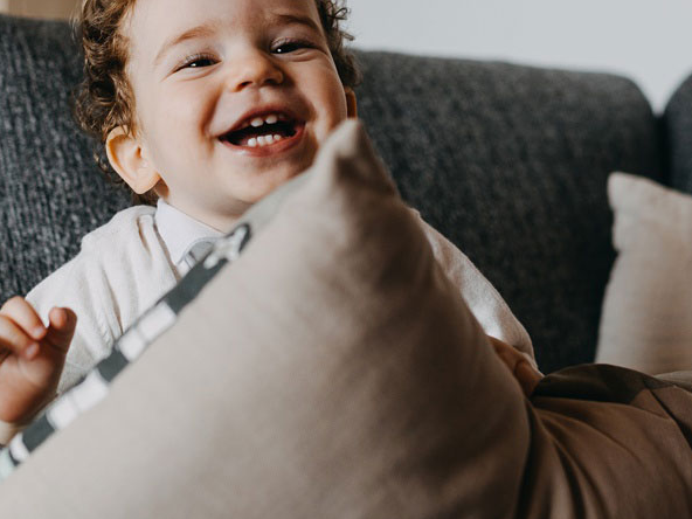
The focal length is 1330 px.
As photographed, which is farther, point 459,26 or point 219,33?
point 459,26

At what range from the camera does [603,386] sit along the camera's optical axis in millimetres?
890

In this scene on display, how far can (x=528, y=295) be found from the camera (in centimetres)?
140

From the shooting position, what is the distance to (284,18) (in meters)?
1.00

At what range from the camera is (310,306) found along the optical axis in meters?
0.61

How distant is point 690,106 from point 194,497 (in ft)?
3.79

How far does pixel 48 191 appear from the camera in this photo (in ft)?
3.78

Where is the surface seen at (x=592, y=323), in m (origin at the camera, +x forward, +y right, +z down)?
(1.46, 0.26, 0.07)

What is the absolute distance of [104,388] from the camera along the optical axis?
0.66m

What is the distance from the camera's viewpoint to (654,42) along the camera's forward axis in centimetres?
213

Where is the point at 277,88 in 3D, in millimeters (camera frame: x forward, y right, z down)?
(963, -50, -125)

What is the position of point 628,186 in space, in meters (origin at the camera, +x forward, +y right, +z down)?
(1.47, 0.30, -0.08)

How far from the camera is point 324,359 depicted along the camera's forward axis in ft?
2.02

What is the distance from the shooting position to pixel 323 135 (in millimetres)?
980

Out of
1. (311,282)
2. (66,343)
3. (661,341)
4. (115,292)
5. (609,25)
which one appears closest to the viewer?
(311,282)

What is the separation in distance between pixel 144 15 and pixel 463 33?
1.47 metres

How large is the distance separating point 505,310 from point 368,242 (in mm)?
439

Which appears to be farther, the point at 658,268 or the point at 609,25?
the point at 609,25

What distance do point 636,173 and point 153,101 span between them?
78 centimetres

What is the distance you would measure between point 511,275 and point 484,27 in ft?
3.58

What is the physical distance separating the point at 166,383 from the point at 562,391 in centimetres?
35

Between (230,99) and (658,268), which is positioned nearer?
(230,99)

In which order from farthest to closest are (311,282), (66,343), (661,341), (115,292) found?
(661,341)
(115,292)
(66,343)
(311,282)
